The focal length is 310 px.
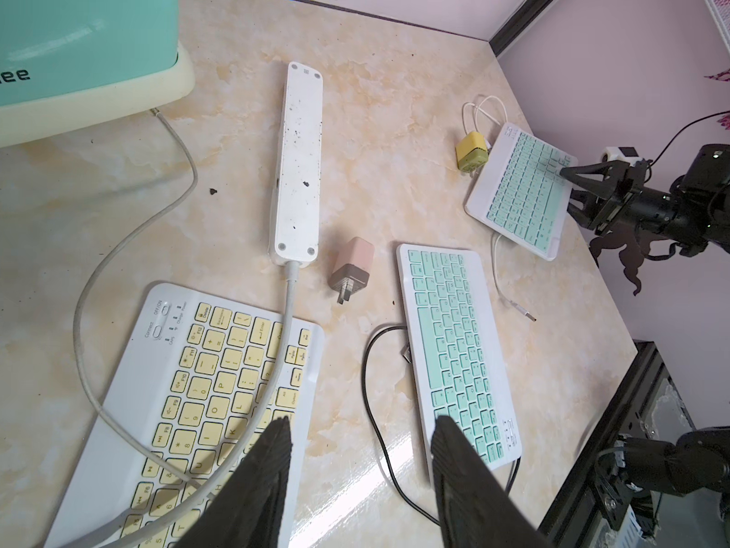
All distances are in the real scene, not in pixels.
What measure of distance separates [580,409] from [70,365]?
24.16 inches

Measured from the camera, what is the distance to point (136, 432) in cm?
20.9

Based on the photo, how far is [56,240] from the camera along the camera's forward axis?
0.214 metres

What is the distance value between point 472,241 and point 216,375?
14.76 inches

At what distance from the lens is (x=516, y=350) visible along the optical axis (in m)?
0.447

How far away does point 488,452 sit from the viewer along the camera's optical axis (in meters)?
0.359

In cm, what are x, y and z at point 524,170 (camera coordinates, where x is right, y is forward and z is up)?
(27.5, 53.3, 16.9)

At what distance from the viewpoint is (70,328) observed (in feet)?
0.679

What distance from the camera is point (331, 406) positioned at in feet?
0.945

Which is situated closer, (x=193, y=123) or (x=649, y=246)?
(x=193, y=123)

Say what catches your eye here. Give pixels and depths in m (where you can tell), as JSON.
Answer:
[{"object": "white cable", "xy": [494, 260]}, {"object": "mint wireless keyboard", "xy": [518, 194], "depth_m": 0.508}]

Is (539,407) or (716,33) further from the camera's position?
(716,33)

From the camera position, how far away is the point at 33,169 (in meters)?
0.217

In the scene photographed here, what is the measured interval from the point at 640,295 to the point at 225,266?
2.756 feet

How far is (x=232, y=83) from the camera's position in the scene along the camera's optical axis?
32.0cm

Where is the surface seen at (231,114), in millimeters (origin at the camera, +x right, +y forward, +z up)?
(-139, 310, 156)

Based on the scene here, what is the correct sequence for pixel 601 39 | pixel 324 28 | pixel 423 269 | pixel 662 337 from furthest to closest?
pixel 662 337
pixel 601 39
pixel 324 28
pixel 423 269

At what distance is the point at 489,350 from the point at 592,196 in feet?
1.070
